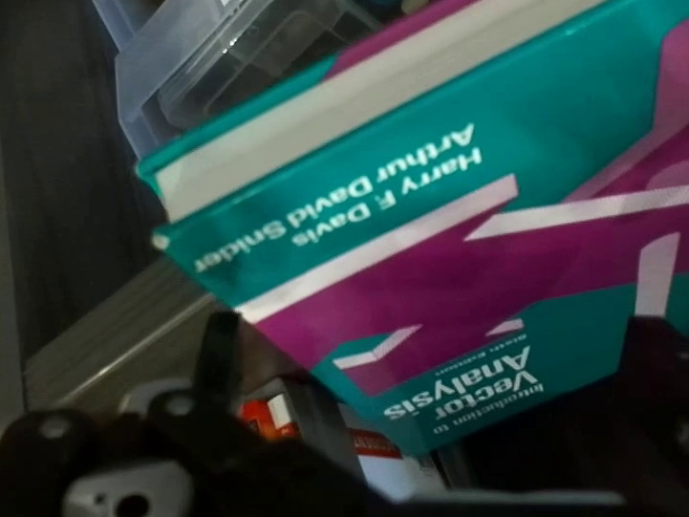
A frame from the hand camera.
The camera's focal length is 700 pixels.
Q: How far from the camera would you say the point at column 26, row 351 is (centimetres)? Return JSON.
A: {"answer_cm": 25}
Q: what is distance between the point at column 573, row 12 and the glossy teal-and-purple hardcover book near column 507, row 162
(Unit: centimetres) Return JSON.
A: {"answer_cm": 4}
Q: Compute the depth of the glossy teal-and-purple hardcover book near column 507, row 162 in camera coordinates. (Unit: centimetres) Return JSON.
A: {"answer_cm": 16}
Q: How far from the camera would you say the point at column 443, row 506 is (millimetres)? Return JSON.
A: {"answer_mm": 97}
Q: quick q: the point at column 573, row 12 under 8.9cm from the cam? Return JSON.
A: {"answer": false}
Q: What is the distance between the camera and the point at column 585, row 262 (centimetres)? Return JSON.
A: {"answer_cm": 22}
